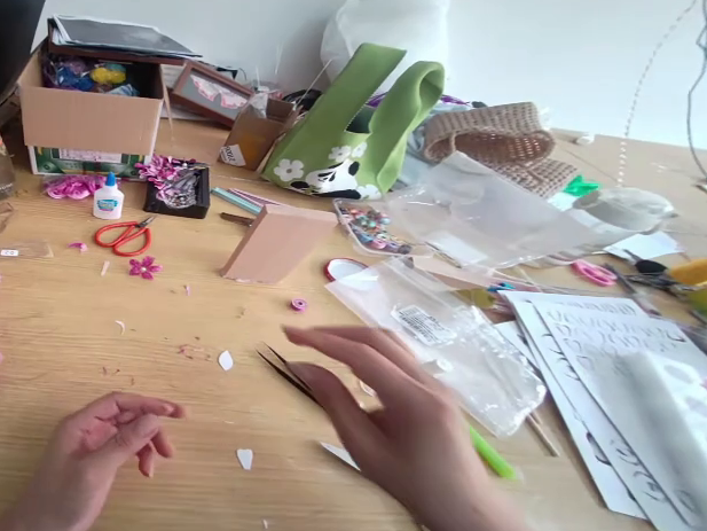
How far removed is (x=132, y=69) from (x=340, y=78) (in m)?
0.335

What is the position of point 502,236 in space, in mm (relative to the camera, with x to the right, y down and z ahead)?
(216, -69, 809)

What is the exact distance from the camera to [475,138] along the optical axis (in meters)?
0.943

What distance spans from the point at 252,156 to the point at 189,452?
609 mm

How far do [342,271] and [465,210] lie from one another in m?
0.325

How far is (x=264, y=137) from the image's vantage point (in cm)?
65.1

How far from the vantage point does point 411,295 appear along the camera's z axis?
0.589 metres

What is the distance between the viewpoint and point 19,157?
41.7 centimetres

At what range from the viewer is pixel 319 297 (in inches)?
20.60

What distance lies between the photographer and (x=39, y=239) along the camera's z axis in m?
0.348

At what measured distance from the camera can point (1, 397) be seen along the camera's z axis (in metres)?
0.232

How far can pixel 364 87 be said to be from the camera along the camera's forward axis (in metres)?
0.503

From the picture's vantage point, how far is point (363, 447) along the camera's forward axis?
0.748ft

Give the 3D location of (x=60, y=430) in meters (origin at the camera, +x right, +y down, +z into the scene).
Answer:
(-0.189, 0.163, 0.206)

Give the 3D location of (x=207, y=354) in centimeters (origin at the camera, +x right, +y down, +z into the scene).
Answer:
(-14.0, 13.0, 37.6)
